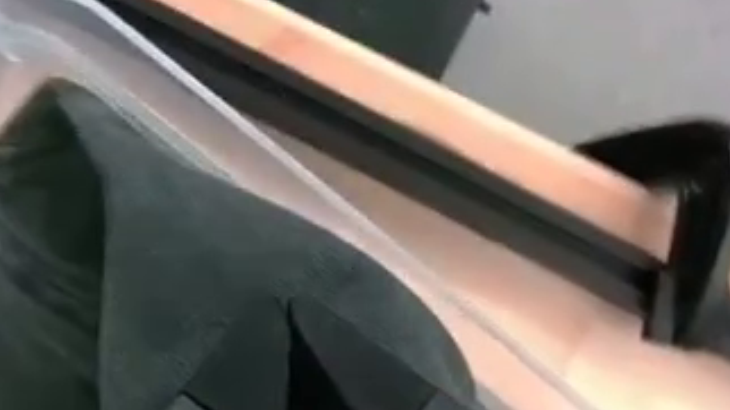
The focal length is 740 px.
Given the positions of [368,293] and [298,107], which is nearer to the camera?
[368,293]

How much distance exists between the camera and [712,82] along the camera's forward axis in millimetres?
1223

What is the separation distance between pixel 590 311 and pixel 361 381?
231 mm

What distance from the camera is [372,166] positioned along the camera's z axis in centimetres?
28.4

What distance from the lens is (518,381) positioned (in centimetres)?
29.0

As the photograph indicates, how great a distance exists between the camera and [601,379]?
0.294m

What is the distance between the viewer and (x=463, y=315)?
0.934ft

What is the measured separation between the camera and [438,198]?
28.5 centimetres

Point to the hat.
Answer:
[73,329]

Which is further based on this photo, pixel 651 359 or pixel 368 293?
pixel 651 359

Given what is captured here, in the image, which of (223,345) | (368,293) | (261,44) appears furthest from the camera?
(261,44)

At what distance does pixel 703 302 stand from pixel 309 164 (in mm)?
142

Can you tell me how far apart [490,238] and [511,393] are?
0.191ft

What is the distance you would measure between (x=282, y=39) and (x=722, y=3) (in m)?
1.125

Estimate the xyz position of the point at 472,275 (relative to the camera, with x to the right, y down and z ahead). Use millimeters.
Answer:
(39, 26, 288)

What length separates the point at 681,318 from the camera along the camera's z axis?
0.897 feet

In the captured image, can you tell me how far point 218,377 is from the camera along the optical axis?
76 mm

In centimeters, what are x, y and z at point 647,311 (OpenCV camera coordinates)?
(10.0, 3.9, 28.9)
